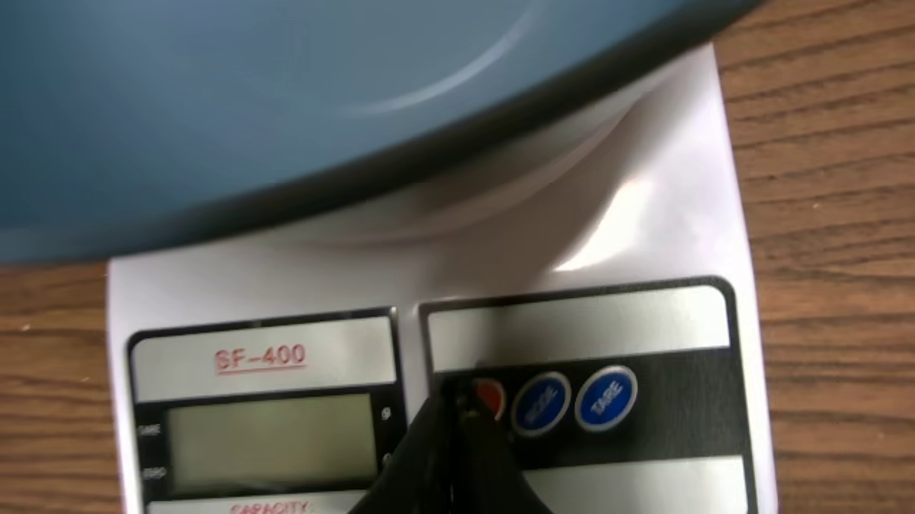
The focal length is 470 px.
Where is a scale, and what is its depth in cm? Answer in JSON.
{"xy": [538, 277], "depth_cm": 10.4}
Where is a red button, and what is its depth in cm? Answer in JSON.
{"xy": [491, 386], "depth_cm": 10.4}
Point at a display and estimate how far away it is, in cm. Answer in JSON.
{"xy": [272, 444], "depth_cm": 10.9}
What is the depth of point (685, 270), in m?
0.101
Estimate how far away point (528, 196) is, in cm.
10.6
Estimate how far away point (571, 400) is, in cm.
10.2
